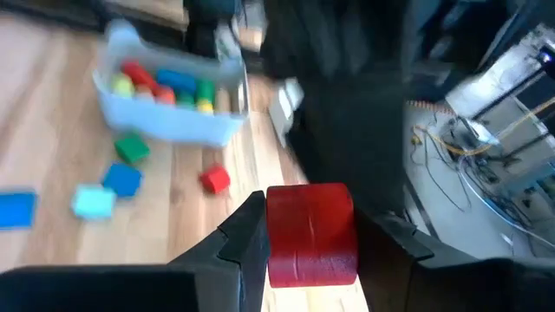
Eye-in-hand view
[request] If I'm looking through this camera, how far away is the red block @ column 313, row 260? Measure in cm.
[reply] roughly 9.0 cm
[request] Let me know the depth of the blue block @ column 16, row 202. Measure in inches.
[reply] roughly 10.9 in
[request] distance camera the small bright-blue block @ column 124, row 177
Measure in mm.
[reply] roughly 336 mm
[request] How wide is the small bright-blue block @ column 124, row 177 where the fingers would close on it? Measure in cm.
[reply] roughly 4.0 cm
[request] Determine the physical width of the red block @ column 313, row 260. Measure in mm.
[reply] roughly 28 mm
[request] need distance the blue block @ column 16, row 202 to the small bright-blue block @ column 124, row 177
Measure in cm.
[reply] roughly 9.8 cm
